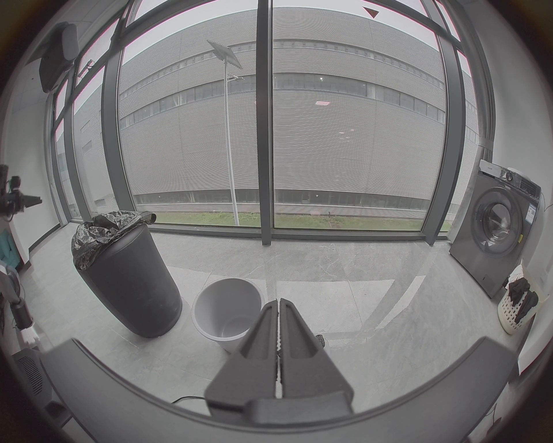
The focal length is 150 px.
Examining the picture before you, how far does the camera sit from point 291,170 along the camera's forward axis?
37.11 inches

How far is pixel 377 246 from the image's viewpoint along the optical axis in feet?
3.316

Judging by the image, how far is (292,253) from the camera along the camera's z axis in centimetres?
98.7

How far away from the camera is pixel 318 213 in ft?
3.517

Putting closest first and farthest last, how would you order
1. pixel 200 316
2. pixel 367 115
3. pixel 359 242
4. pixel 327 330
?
1. pixel 200 316
2. pixel 327 330
3. pixel 367 115
4. pixel 359 242

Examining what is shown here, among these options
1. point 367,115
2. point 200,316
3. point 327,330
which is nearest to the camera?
point 200,316

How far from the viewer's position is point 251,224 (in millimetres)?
1185

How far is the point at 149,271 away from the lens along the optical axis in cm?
40.7

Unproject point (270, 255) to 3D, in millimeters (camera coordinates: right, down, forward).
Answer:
(-43, 219, 975)

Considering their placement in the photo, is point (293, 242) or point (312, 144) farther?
point (293, 242)

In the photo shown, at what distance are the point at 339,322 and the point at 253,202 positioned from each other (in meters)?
0.921

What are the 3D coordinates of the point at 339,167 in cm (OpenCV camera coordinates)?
(41.5, -36.0, 91.0)

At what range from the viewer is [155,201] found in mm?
1138

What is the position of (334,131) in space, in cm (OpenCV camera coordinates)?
(36.3, -56.3, 80.6)

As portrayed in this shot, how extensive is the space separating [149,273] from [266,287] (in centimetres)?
54.8

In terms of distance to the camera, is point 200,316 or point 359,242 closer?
point 200,316

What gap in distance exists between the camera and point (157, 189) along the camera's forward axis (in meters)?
1.082

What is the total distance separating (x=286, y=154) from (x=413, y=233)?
130.5 centimetres

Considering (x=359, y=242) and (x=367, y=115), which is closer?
(x=367, y=115)

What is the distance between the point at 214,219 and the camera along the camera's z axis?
3.880 feet

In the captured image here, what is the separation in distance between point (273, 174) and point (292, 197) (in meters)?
0.211

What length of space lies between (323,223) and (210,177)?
3.014 ft

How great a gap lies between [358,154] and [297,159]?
41.0 centimetres
